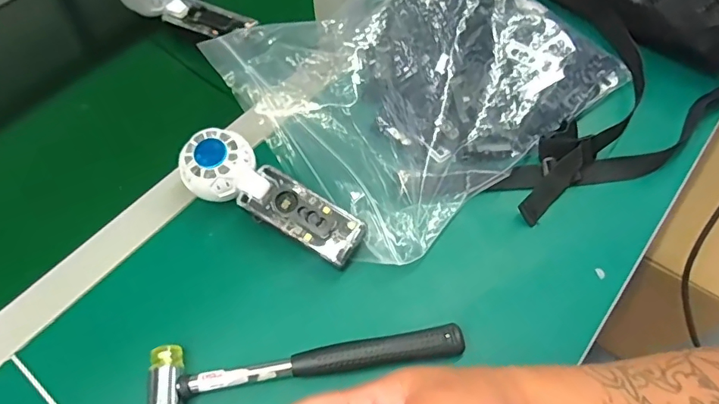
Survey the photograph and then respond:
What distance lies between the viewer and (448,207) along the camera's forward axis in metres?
0.449

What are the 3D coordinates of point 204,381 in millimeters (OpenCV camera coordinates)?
(-114, 132, 374)

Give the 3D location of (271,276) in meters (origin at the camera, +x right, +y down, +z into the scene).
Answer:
(-0.075, 0.063, 0.430)

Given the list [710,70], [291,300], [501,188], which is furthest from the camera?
[710,70]

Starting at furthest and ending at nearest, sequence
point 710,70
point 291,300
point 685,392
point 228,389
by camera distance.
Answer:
1. point 710,70
2. point 291,300
3. point 228,389
4. point 685,392

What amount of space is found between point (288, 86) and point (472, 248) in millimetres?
219

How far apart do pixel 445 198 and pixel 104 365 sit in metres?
0.309

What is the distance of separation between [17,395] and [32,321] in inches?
2.25

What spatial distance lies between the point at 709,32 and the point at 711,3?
0.031 metres

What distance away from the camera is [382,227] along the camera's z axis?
1.425 feet

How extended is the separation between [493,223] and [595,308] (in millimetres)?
110

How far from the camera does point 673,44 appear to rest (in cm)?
52.1

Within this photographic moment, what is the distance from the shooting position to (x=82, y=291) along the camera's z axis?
429 mm

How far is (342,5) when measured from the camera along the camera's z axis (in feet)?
1.602

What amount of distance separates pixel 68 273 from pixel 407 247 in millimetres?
289

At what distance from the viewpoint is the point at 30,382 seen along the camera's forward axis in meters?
0.394

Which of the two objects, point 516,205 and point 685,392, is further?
point 516,205

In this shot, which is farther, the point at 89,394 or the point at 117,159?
the point at 117,159

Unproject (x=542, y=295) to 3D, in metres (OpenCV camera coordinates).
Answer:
(0.156, 0.079, 0.419)

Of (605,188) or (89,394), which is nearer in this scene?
(89,394)

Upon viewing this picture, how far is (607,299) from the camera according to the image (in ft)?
1.361

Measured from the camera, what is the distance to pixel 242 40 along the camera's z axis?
46.3 centimetres

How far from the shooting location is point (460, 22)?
0.513 metres
